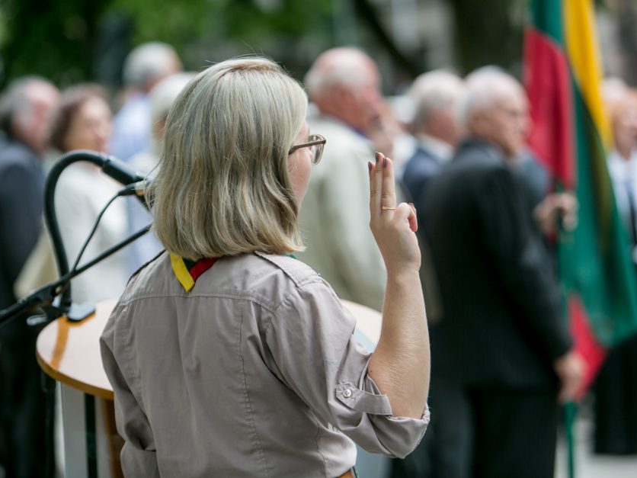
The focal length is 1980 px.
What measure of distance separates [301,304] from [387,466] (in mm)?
5333

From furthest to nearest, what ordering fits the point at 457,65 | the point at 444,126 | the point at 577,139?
the point at 457,65
the point at 444,126
the point at 577,139

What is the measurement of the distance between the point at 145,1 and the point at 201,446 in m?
22.0

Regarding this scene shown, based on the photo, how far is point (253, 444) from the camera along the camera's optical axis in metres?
3.62

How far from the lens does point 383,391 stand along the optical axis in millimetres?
3585

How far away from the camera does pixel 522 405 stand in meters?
8.05

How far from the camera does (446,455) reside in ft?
29.4

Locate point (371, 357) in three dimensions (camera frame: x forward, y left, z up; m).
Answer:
(3.66, -0.10, -0.22)

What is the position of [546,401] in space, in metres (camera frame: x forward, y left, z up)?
(8.08, -0.93, -0.66)

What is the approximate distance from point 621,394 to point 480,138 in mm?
4930

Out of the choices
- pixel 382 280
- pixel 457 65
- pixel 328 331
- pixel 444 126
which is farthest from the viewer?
pixel 457 65

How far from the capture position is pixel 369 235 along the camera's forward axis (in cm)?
772

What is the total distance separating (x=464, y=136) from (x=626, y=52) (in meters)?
48.0

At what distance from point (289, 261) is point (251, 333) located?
0.59 ft

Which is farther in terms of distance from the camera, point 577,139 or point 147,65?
point 147,65

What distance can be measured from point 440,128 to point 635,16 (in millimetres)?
42413

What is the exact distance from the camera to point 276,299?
3.55 meters

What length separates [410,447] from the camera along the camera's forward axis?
144 inches

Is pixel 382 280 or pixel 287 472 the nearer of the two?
pixel 287 472

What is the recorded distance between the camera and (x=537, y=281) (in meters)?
7.98

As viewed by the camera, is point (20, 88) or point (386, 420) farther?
point (20, 88)

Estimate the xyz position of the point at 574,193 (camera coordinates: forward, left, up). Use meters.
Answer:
(10.14, -1.31, 0.23)

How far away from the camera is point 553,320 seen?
8.01m
